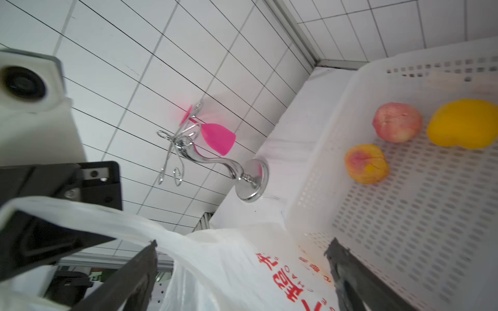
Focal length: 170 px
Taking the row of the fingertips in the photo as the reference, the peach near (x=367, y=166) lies above it.
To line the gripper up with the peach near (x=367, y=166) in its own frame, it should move 22.1 centimetres to the right and 6.8 centimetres down.
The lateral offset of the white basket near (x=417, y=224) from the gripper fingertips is 28.1 centimetres to the right.
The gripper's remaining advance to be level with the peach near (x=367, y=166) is 20.9 centimetres.
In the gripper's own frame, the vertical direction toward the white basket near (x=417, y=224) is down.
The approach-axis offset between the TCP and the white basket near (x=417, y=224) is 14.4 centimetres.
